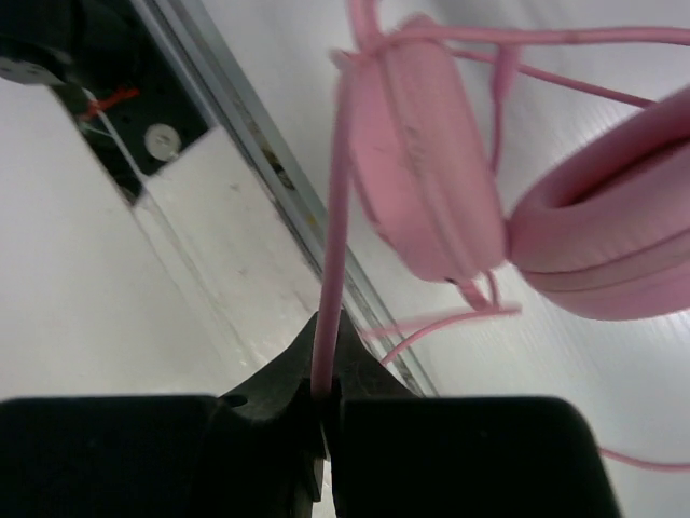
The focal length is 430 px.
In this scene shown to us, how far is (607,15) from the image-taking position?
0.904 feet

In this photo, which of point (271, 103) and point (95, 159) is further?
point (95, 159)

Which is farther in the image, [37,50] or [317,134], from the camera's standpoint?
[317,134]

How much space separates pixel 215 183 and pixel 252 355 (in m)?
0.148

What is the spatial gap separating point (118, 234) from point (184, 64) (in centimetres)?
16.1

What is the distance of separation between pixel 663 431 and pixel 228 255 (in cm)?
35.7

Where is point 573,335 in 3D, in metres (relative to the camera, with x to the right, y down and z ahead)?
(0.165, 0.053, 0.309)

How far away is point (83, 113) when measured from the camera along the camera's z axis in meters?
0.376

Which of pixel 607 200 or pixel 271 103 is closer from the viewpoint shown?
pixel 607 200

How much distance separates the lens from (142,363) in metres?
0.397

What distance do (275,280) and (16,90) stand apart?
298 mm

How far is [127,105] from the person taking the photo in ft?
1.163

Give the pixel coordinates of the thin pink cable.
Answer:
[336, 194]

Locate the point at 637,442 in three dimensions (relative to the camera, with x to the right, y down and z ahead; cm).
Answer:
(21.4, 13.3, 31.1)

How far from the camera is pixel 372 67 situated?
148 millimetres

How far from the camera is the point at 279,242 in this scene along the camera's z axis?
346mm

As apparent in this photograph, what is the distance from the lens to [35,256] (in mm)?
408

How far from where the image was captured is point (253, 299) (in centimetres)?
35.8
